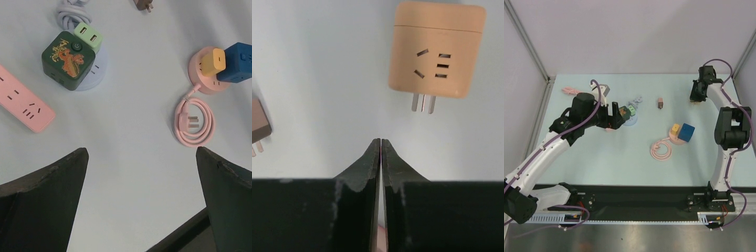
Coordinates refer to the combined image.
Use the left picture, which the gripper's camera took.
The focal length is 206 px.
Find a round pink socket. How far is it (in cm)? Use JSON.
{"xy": [204, 81], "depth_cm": 43.1}
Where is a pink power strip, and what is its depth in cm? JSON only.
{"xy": [10, 89], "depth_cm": 30.7}
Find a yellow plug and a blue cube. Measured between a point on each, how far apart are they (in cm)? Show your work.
Yellow plug: at (212, 61), depth ≈ 39.5 cm
Blue cube: at (241, 62), depth ≈ 39.1 cm
Offset across the image ≈ 5.5 cm
Depth offset = 39.5 - 39.1 = 0.4 cm
Total distance = sqrt(offset across the image^2 + depth offset^2) = sqrt(5.5^2 + 0.4^2) = 5.5 cm
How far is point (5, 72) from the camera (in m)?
0.307
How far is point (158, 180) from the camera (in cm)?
40.0
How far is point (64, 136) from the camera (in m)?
0.350
